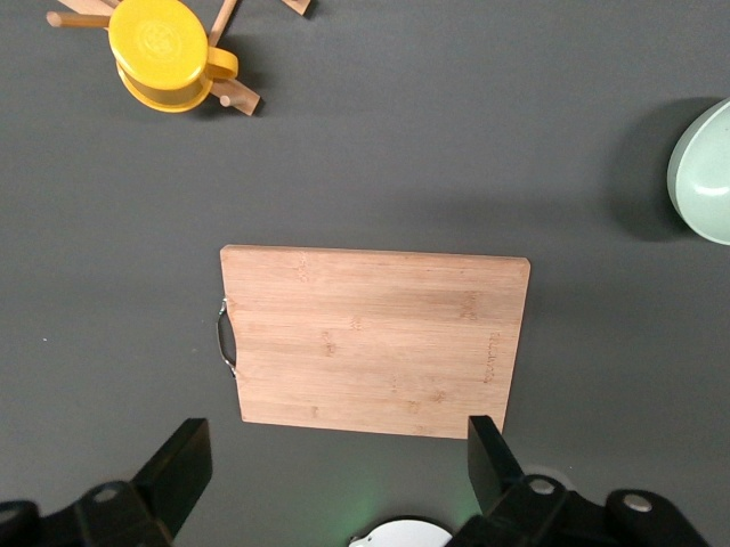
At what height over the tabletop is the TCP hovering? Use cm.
The drop is 32.3 cm.
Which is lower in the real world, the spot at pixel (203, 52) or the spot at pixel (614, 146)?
The spot at pixel (614, 146) is lower.
